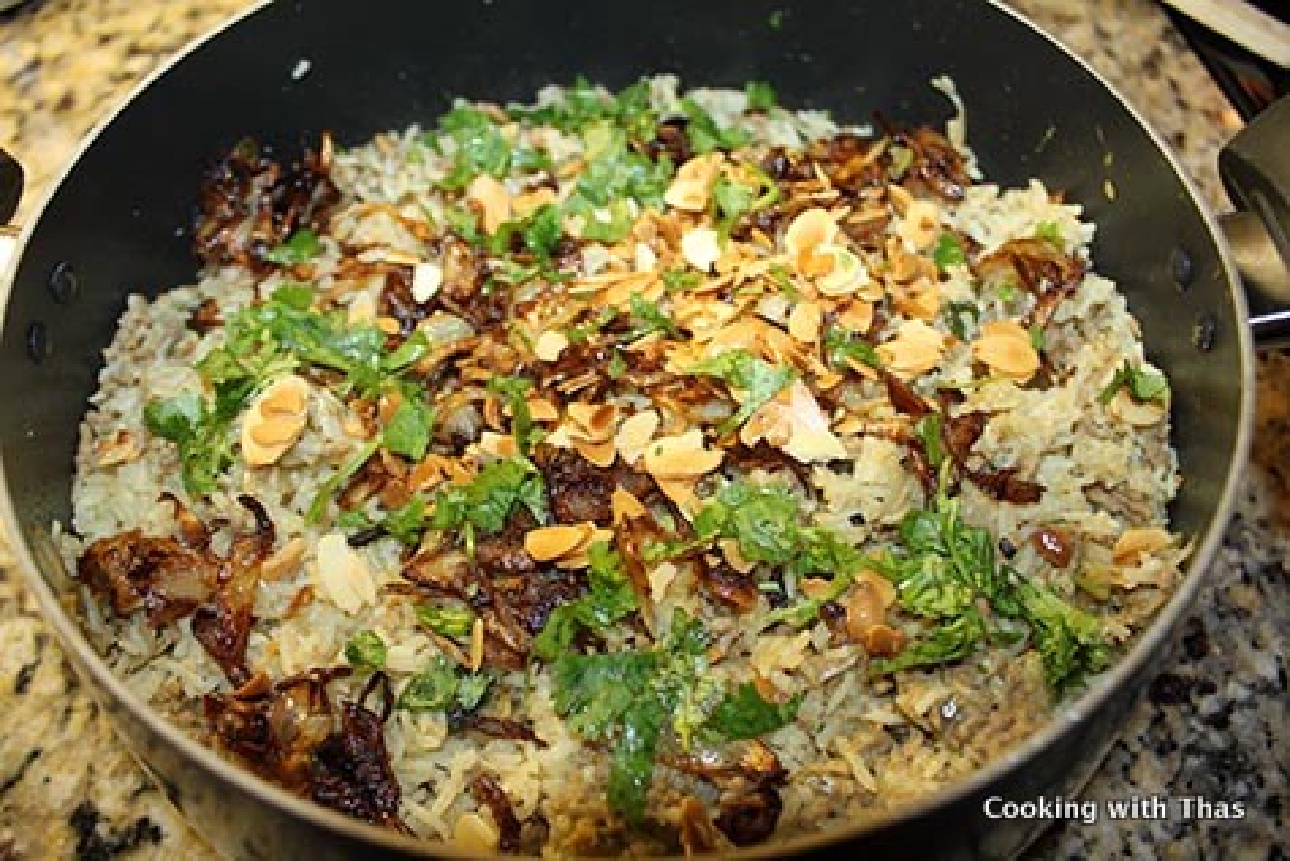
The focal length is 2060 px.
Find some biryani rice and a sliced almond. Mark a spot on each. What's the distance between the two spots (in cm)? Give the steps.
Biryani rice: at (805, 664), depth ~ 43.2 cm
Sliced almond: at (275, 419), depth ~ 46.1 cm
Gap in the image plane ~ 12.7 cm
Depth gap = 46.1 - 43.2 = 2.9 cm
Total distance = sqrt(gap in the image plane**2 + depth gap**2) = sqrt(12.7**2 + 2.9**2) = 13.0 cm
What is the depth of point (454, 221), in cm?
51.4
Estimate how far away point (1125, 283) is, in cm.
48.6
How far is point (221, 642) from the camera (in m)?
0.437
